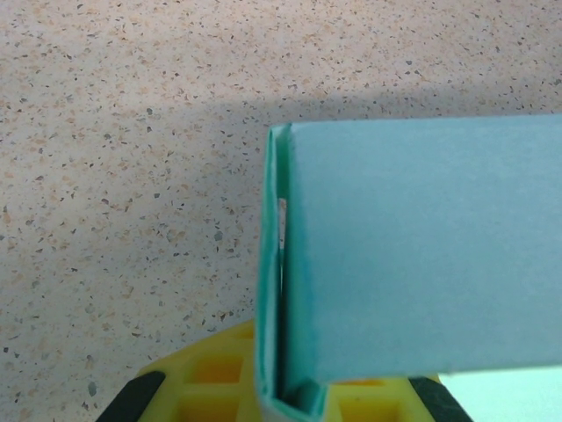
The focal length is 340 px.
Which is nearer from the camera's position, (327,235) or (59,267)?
(327,235)

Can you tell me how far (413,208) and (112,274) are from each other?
0.462 ft

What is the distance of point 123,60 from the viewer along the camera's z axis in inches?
8.04

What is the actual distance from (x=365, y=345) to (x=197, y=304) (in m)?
0.116

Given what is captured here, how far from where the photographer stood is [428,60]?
23.1cm

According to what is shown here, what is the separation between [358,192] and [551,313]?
0.048 m

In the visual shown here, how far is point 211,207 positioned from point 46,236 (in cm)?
8.0

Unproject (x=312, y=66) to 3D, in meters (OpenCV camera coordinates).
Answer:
(0.020, -0.092, 0.218)

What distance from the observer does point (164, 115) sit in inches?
7.65

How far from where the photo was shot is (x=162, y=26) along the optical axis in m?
0.216

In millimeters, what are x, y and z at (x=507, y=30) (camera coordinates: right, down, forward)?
(168, -133, 250)

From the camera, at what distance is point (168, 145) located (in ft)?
0.618

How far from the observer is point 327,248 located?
3.02 inches

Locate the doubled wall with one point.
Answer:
[274, 289]

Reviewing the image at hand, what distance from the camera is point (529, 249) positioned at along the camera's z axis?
0.080m

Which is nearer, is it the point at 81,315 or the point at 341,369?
the point at 341,369

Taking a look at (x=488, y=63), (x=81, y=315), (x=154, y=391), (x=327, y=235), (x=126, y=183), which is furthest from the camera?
(x=488, y=63)

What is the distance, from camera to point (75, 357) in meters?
0.149
